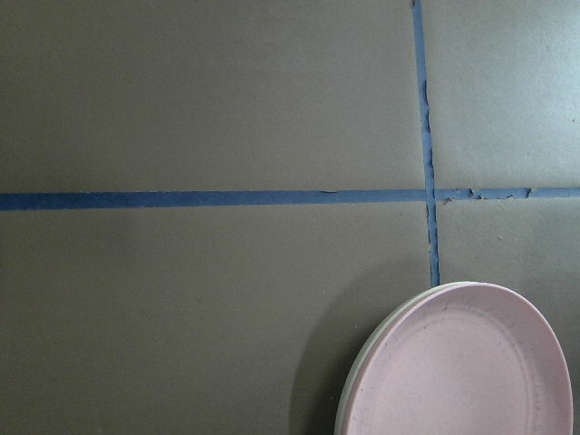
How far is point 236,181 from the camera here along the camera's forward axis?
0.952ft

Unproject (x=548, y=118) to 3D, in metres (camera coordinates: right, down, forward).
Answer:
(0.262, -0.103, 0.426)

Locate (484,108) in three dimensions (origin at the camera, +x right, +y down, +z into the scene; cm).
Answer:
(17.9, -10.3, 38.9)

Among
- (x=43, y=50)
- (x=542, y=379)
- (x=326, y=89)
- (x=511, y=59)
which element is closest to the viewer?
(x=43, y=50)

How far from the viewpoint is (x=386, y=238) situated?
1.110ft

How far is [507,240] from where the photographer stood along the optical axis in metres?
0.39

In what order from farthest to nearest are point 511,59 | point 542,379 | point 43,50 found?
point 511,59, point 542,379, point 43,50

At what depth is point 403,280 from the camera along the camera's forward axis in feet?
1.12

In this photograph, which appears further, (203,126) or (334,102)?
(334,102)

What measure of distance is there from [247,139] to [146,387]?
174 millimetres

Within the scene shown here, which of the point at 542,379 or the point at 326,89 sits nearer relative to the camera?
the point at 326,89

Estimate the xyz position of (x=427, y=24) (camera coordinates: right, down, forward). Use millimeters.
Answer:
(119, -170, 365)

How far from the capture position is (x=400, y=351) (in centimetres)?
32.0

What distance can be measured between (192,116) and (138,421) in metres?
0.20

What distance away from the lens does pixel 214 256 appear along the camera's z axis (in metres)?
0.28

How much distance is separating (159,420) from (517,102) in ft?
1.35

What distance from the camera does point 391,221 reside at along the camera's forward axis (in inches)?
13.41

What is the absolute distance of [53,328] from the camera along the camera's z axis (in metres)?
0.24

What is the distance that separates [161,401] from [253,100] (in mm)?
208

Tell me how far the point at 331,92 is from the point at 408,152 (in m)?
0.08

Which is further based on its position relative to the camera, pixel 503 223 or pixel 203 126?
pixel 503 223

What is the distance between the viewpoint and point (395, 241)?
1.122 feet

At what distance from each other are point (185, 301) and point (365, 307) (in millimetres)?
138
